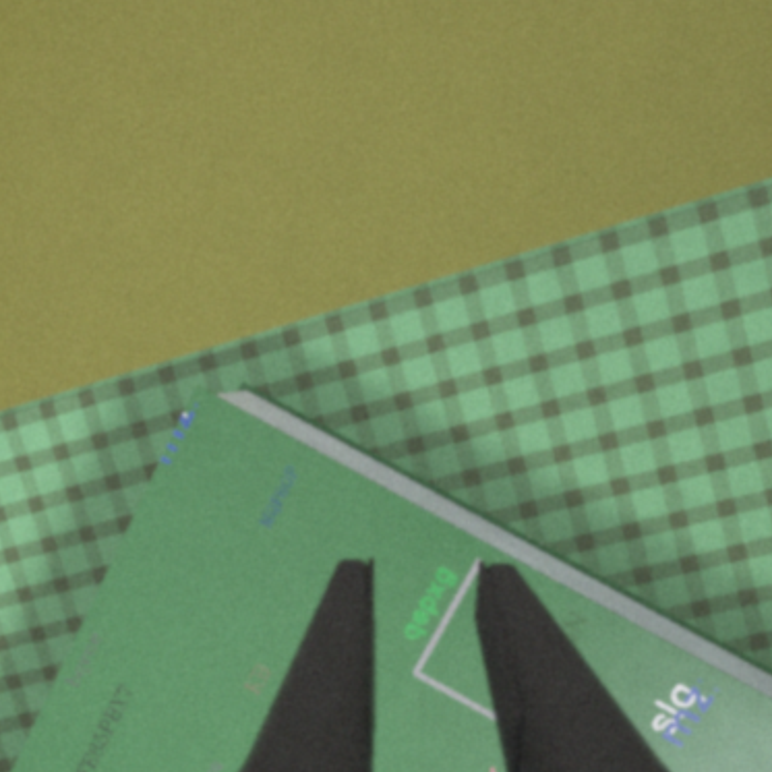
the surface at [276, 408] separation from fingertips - 10 cm
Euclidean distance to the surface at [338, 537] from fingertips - 6 cm
